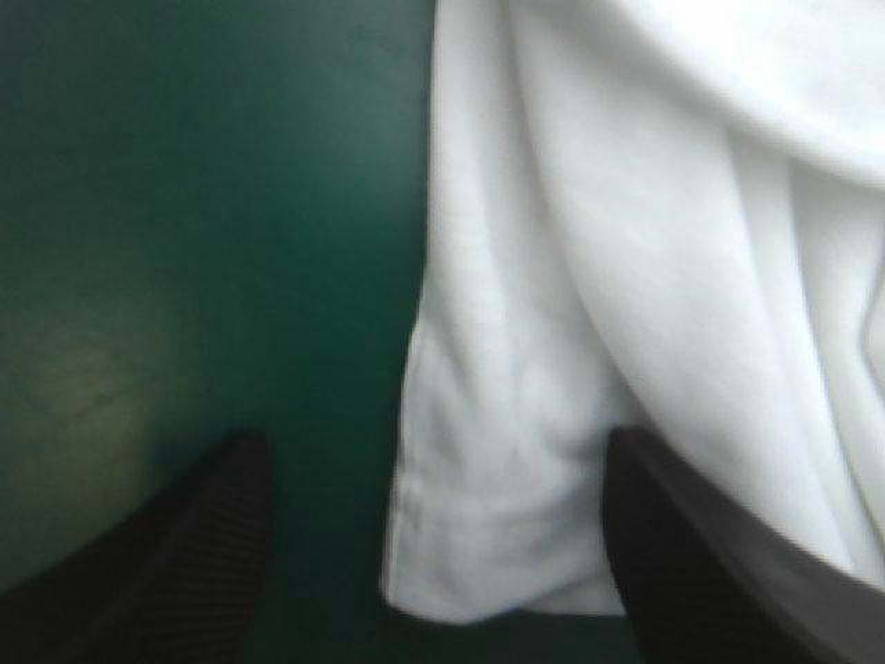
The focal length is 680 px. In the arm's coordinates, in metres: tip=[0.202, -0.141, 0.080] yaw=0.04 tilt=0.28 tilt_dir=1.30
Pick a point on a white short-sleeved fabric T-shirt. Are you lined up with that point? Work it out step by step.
White short-sleeved fabric T-shirt: at (656, 222)
Going straight down, the gripper lands at: (445, 477)
Gap right in the picture ≈ 0.035 m
Gap up in the picture ≈ 0.043 m
Picture right, in the arm's axes = (cos(yaw), sin(yaw)) = (cos(0.04), sin(0.04)) = (0.999, 0.040)
Picture up, in the arm's axes = (-sin(yaw), cos(yaw)) = (-0.040, 0.999)
Move = gap right * picture right + gap up * picture up = 0.035 * (0.999, 0.040) + 0.043 * (-0.040, 0.999) = (0.033, 0.044) m
Goal = tip + move = (0.202, -0.141) + (0.033, 0.044) = (0.235, -0.097) m
Length of the move = sqrt(0.033^2 + 0.044^2) = 0.055 m
Lined up (within 0.02 m)? 0.055 >= 0.02, so no
